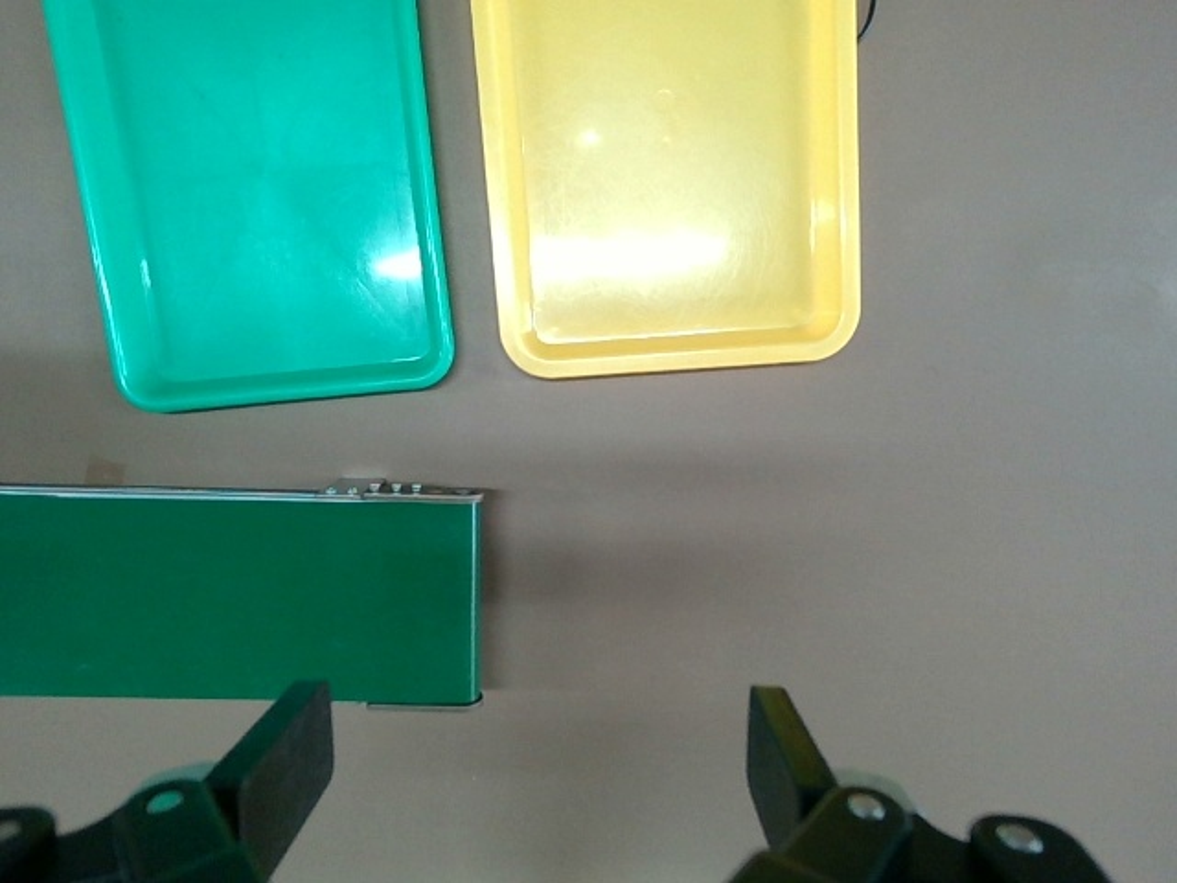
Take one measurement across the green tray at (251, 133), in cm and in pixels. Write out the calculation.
True span ~ 25.1 cm
Edge pixels: (84, 211), (433, 172)
Span in pixels = sqrt((433 - 84)**2 + (211 - 172)**2) = 351 px
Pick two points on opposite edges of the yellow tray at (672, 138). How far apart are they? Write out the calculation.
True span ~ 26.4 cm
Edge pixels: (489, 189), (856, 183)
Span in pixels = sqrt((856 - 489)**2 + (189 - 183)**2) = 367 px
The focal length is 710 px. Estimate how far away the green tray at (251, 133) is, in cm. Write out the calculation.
Distance from the camera = focal length * true span / span in pixels = 710 * 25.1 / 351 = 50.8 cm
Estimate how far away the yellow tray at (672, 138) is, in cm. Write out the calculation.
Distance from the camera = focal length * true span / span in pixels = 710 * 26.4 / 367 = 51.1 cm
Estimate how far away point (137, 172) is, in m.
0.523
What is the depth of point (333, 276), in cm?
53.5
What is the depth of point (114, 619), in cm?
49.8
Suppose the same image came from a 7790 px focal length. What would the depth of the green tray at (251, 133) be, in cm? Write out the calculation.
Distance from the camera = focal length * true span / span in pixels = 7790 * 25.1 / 351 = 557.1 cm
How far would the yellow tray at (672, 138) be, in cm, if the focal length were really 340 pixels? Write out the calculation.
Distance from the camera = focal length * true span / span in pixels = 340 * 26.4 / 367 = 24.5 cm
